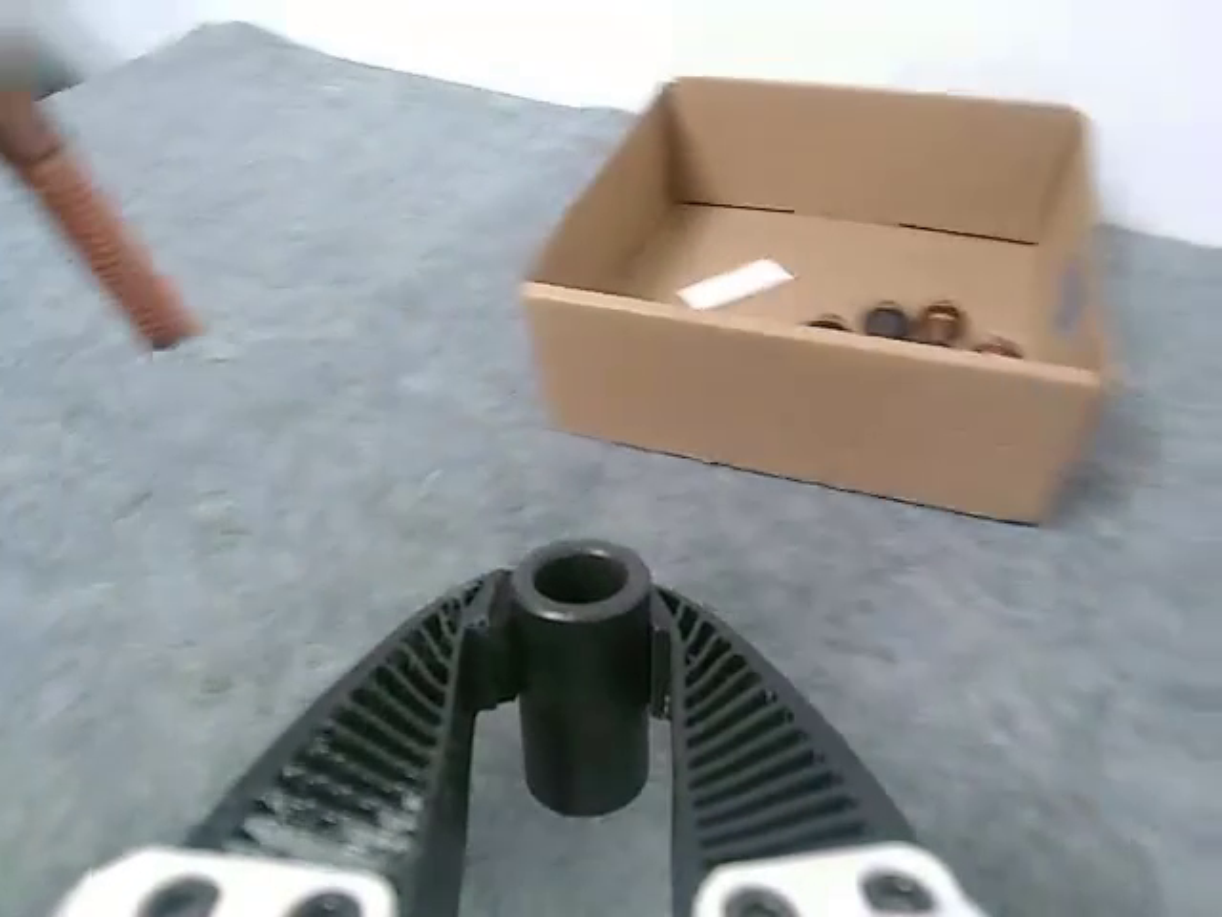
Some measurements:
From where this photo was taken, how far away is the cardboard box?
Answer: ~29.6 cm.
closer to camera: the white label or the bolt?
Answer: The bolt.
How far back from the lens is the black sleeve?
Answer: ~12.3 cm.
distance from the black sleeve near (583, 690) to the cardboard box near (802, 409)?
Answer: ~19.2 cm.
